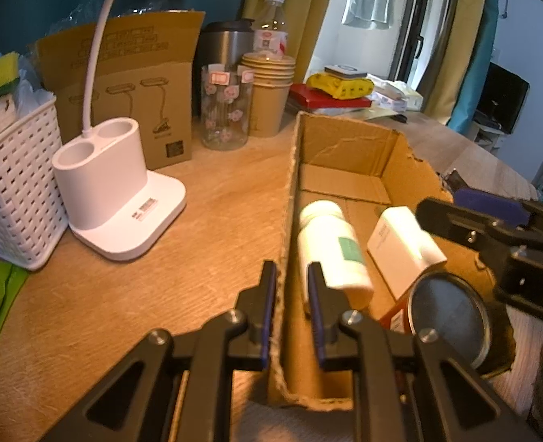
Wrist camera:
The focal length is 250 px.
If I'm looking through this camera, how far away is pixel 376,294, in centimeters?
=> It's about 16.6 cm away.
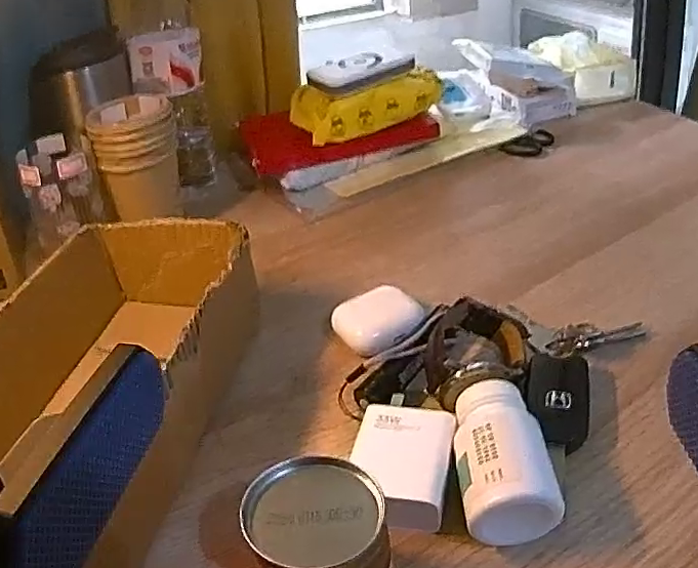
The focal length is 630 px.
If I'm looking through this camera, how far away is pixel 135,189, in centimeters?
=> It's about 47.5 cm away.
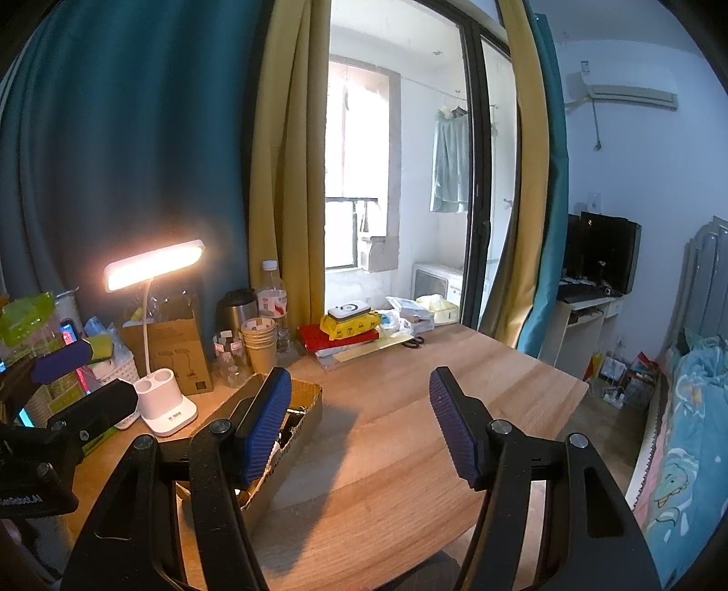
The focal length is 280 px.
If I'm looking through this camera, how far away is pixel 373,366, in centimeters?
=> It's about 60.6 cm away.
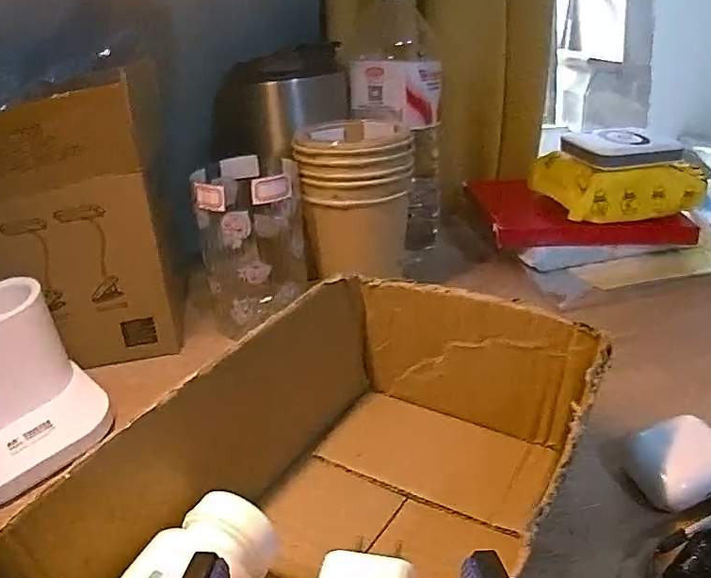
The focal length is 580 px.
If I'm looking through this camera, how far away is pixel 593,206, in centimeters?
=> It's about 40.0 cm away.
